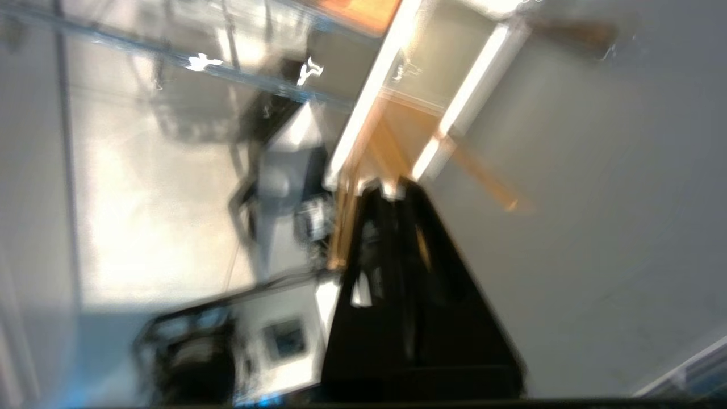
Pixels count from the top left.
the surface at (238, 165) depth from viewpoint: 36.7 inches
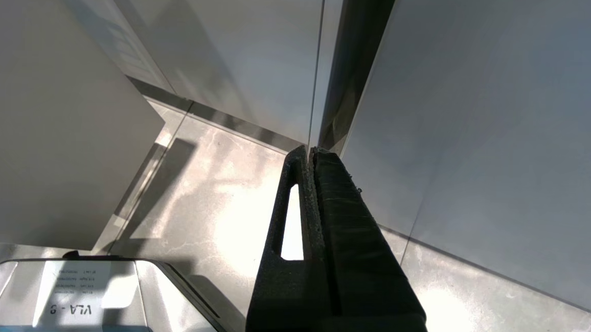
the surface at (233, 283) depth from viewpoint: 27.8 inches
